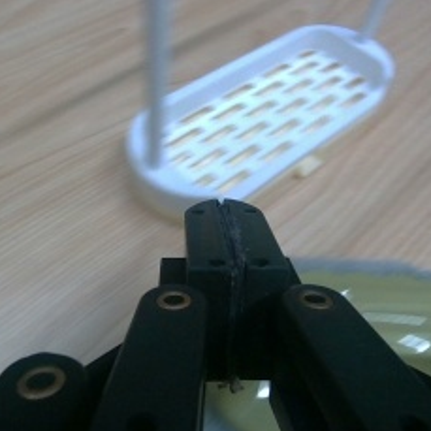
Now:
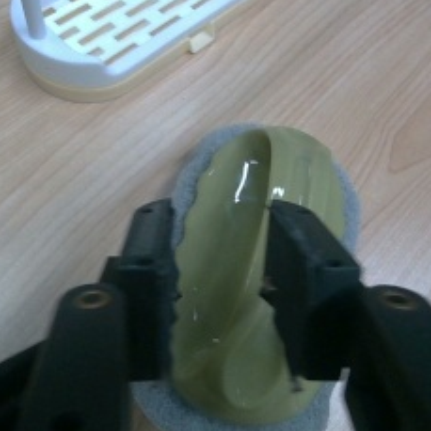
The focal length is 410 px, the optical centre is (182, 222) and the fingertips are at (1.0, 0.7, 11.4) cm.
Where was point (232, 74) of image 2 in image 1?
[344, 200]
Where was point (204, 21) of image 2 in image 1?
[315, 148]
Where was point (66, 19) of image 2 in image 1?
[178, 143]
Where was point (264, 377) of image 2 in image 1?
out of view
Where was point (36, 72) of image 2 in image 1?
[147, 198]
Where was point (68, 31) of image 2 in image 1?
[180, 155]
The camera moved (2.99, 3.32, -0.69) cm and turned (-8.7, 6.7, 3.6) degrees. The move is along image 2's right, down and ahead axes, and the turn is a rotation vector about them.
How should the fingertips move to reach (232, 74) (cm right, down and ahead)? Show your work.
In image 1: (344, 200)
Lens distortion: small
With the camera's turn undone = (344, 200) rotated by (8.7, -6.7, -3.6) degrees = (290, 130)
Disparity in x = 290 − 232 = 58 px
Pixels from centre = 290 − 182 = 108 px
Depth = (focal length × move right − pixels from centre × move ahead) / disparity = (410 × 2.99 − 108 × (-0.69)) / 58 = (1225.9 − (-74.52)) / 58 = 1300.42 / 58 = 22.4 cm
Right of the camera = (x − centre x) × depth / focal length = (232 − 182) × 22.4 / 410 = 2.7 cm
Down from the camera = (y − centre y) × depth / focal length = (74 − 222) × 22.4 / 410 = -8.1 cm
Offset = (right, down, depth) − fingertips = (2.7, -8.1, 22.4) − (1.0, 0.7, 11.4) = (1.7, -8.8, 11.0) cm
Between the fingers? no
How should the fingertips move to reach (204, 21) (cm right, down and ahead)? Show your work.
In image 1: (315, 148)
Lens distortion: small
With the camera's turn undone = (315, 148) rotated by (8.7, -6.7, -3.6) degrees = (261, 78)
Disparity in x = 261 − 204 = 57 px
Pixels from centre = 261 − 182 = 79 px
Depth = (focal length × move right − pixels from centre × move ahead) / disparity = (410 × 2.99 − 79 × (-0.69)) / 57 = (1225.9 − (-54.51)) / 57 = 1280.41 / 57 = 22.5 cm
Right of the camera = (x − centre x) × depth / focal length = (204 − 182) × 22.5 / 410 = 1.2 cm
Down from the camera = (y − centre y) × depth / focal length = (21 − 222) × 22.5 / 410 = -11.0 cm
Offset = (right, down, depth) − fingertips = (1.2, -11.0, 22.5) − (1.0, 0.7, 11.4) = (0.2, -11.7, 11.1) cm
Between the fingers? no
